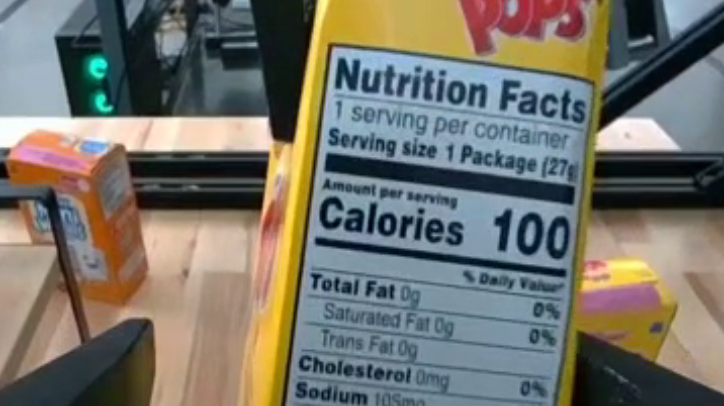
So how far away from us is the surface at (466, 386) in this picture? Answer: Approximately 8.4 centimeters
What's the camera depth reading for the surface at (449, 61)? Answer: Approximately 8.5 centimeters
What depth would a depth sensor at the camera report for the surface at (183, 198)? Answer: Approximately 59.5 centimeters
How far from the camera would you say the surface at (272, 324) is? Answer: Approximately 8.5 centimeters
Give me the depth of the surface at (340, 398). Answer: Approximately 8.2 centimeters
